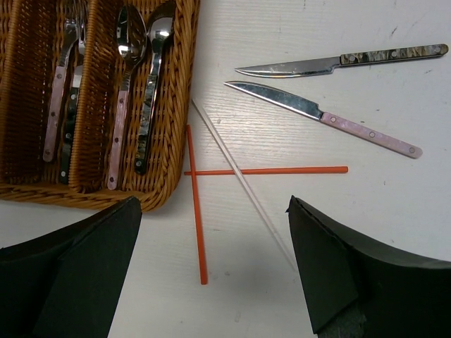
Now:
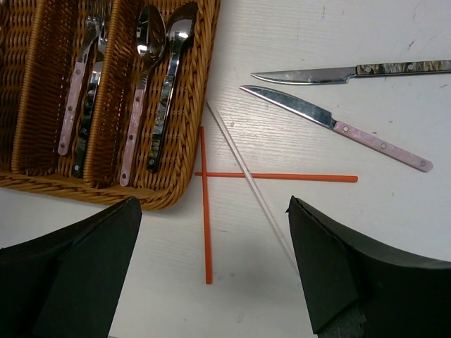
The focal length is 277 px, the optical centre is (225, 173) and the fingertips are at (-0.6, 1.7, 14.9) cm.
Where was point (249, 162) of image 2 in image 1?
[238, 158]
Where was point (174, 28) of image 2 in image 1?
[154, 27]
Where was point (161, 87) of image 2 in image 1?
[145, 87]
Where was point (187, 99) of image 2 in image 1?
[170, 98]
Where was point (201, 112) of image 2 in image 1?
[186, 110]
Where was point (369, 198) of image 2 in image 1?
[361, 188]
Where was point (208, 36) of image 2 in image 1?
[188, 32]
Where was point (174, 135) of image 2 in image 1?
[160, 135]
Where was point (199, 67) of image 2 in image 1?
[180, 65]
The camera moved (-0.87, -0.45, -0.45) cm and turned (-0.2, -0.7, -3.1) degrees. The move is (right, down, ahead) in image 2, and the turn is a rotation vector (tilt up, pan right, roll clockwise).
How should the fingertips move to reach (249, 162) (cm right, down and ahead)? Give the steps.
In image 1: (238, 158)
Lens distortion: small
Corrected for the turn = (238, 158) rotated by (0.2, 0.7, 3.1) degrees = (242, 158)
Shift in x = 242 − 249 = -7 px, too small to triangulate
Depth ≈ 33.0 cm
Right of the camera = (x − centre x) × depth ÷ focal length = (249 − 225) × 33.0 ÷ 277 = 2.9 cm
Down from the camera = (y − centre y) × depth ÷ focal length = (162 − 173) × 33.0 ÷ 277 = -1.3 cm
Offset = (right, down, depth) − fingertips = (2.9, -1.3, 33.0) − (-0.6, 1.7, 14.9) = (3.5, -3.0, 18.1) cm
If I closed now, would that point be between the fingertips? no
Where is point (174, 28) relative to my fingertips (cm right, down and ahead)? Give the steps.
In image 1: (154, 27)
Lens distortion: small
Corrected for the turn = (154, 27) rotated by (0.2, 0.7, 3.1) degrees = (165, 23)
Shift in x = 165 − 174 = -9 px, too small to triangulate
Depth ≈ 32.0 cm
Right of the camera ≈ -6.0 cm
Down from the camera ≈ -16.9 cm
Offset = (right, down, depth) − fingertips = (-6.0, -16.9, 32.0) − (-0.6, 1.7, 14.9) = (-5.4, -18.6, 17.1) cm
If I closed now, would that point be between the fingertips? no
